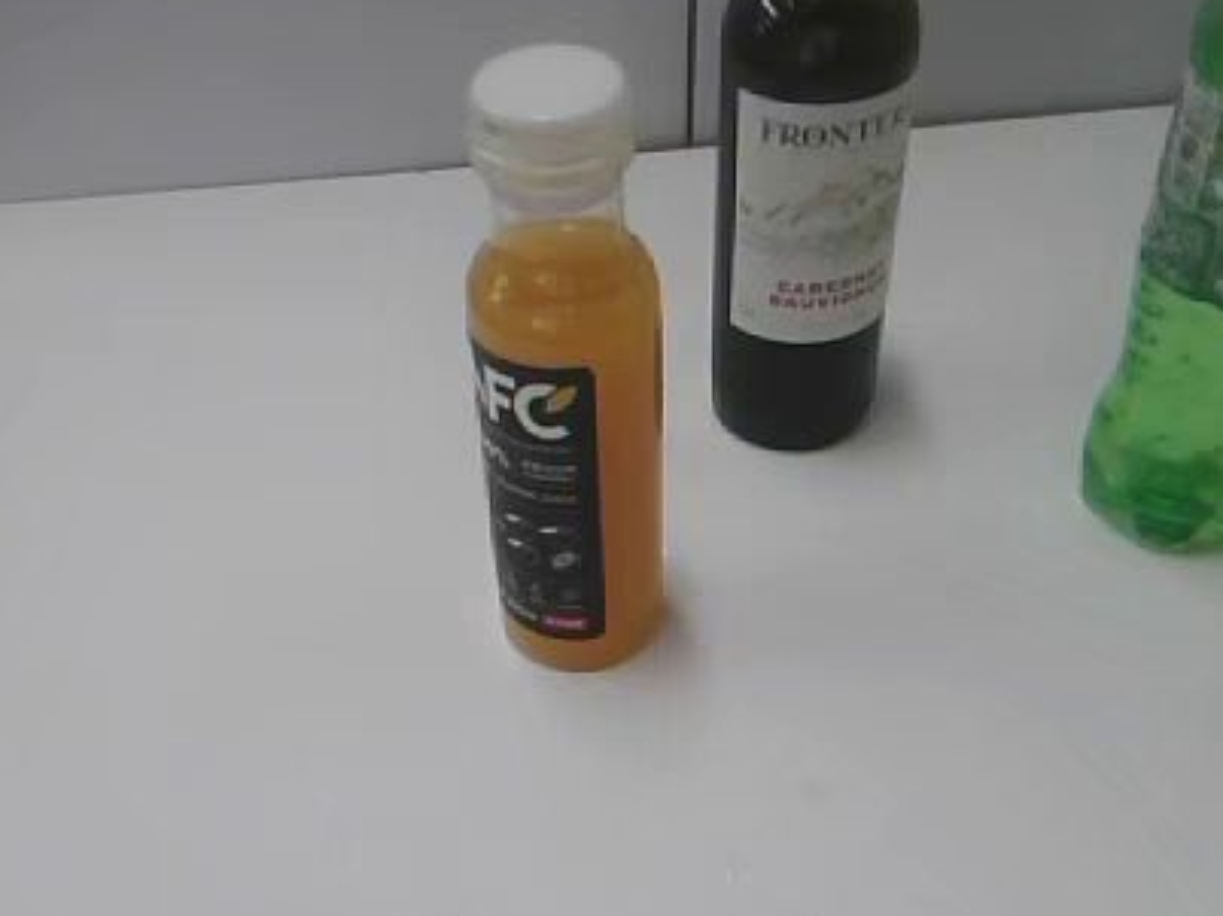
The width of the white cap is 3.7 centimeters.
